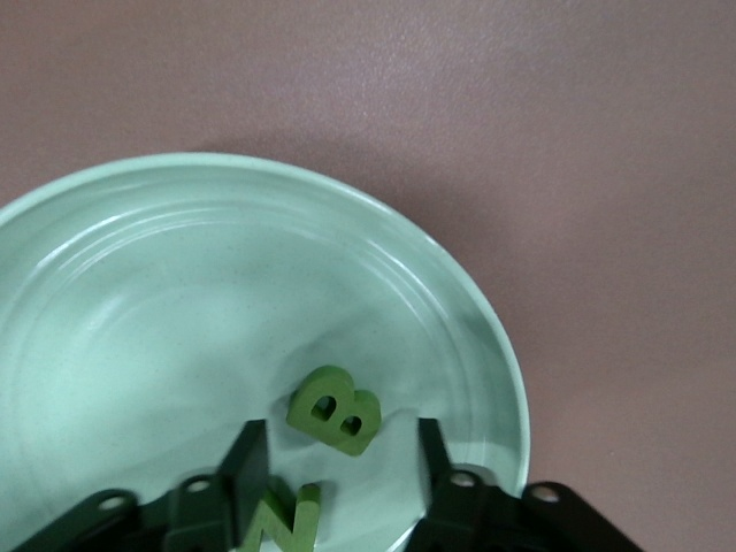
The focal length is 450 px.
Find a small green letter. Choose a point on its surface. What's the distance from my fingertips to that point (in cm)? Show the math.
Where the fingertips would meet: at (341, 439), depth ≈ 16.4 cm
Small green letter: at (334, 413), depth ≈ 15.5 cm
Ahead = object depth − fingertip depth = 15.5 − 16.4 = -0.9 cm
Right of the fingertips ≈ -0.2 cm
Down from the fingertips ≈ -1.2 cm
Total distance = √(ahead² + right² + down²) = √((-0.9)² + (-0.2)² + (-1.2)²) = 1.5 cm
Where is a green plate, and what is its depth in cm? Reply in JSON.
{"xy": [177, 286], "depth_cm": 14.9}
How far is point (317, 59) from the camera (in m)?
0.138
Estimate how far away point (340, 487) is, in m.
0.171
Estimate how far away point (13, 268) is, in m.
0.134
